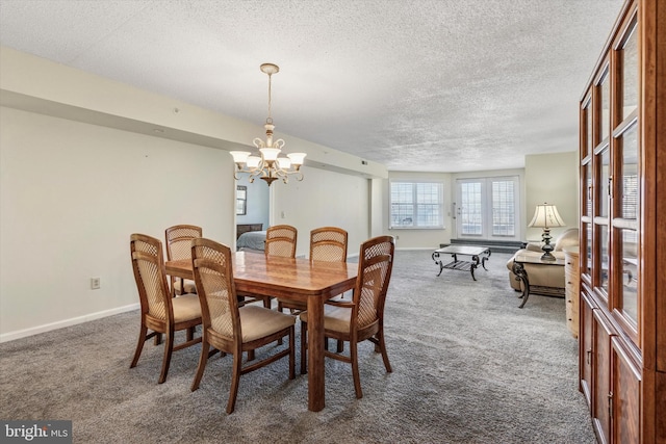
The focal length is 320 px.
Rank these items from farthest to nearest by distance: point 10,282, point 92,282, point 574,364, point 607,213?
point 92,282
point 10,282
point 574,364
point 607,213

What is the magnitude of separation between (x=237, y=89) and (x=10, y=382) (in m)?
3.03

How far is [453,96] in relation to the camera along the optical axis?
3.57 meters

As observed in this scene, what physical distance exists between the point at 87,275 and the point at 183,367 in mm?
1968

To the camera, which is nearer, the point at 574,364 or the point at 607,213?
the point at 607,213

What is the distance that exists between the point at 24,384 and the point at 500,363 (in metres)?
3.40

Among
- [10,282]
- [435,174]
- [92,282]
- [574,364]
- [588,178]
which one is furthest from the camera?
[435,174]

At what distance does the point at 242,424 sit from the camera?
178cm

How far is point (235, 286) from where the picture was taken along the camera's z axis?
2.07 metres

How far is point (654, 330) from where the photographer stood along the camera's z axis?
0.94 meters

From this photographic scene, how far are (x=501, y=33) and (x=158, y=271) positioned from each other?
293 centimetres

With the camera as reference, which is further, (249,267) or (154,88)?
(154,88)

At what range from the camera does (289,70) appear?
2939 mm

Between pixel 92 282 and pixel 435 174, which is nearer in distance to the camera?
pixel 92 282

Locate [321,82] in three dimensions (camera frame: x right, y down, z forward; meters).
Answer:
(-0.12, -1.39, 3.22)

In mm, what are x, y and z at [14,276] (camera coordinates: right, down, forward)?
(-2990, 507, 3027)

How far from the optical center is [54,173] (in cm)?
324

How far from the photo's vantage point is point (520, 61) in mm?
2781

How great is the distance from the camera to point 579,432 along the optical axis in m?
1.71

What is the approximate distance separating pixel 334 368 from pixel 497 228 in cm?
831

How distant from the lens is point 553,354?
8.70ft

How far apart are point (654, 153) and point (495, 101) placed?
10.5 feet

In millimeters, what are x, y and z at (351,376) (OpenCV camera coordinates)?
(130, 1104, 2299)
